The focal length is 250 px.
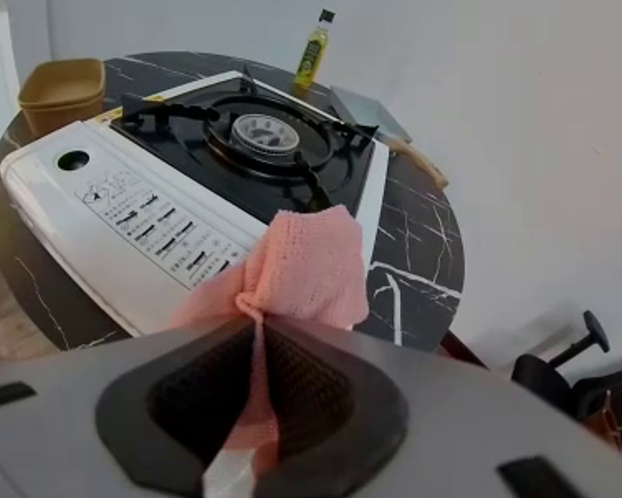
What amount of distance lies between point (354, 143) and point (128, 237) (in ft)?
0.85

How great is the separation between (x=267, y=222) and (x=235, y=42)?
106.3 cm

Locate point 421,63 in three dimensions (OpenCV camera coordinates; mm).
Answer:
(403, -602, 688)

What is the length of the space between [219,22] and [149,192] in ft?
3.24

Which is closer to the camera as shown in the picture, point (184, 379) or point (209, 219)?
point (184, 379)

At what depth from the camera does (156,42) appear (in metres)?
0.55

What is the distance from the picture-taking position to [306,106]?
0.30 metres

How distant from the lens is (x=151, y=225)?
122mm

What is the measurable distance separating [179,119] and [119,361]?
20.3 centimetres

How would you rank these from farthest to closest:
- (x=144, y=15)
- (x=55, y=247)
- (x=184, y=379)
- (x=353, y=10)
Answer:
1. (x=353, y=10)
2. (x=144, y=15)
3. (x=55, y=247)
4. (x=184, y=379)

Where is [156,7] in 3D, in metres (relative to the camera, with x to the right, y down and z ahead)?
(-0.463, -0.743, 0.453)

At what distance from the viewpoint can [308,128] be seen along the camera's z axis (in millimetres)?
265

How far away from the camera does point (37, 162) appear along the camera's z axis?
10.2 cm

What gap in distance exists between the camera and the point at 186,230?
0.13 metres

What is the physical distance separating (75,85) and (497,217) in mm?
1207

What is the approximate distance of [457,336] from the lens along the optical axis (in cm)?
116.0

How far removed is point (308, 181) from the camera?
0.18m

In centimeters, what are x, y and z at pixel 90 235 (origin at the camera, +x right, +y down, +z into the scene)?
(-11.7, -0.2, 10.3)

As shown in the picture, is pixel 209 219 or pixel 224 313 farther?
pixel 209 219

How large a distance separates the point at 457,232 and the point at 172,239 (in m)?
0.47

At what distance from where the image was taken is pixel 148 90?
1.058 feet

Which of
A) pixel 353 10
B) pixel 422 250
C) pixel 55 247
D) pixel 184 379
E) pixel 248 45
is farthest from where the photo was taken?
pixel 248 45

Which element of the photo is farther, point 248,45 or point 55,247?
point 248,45
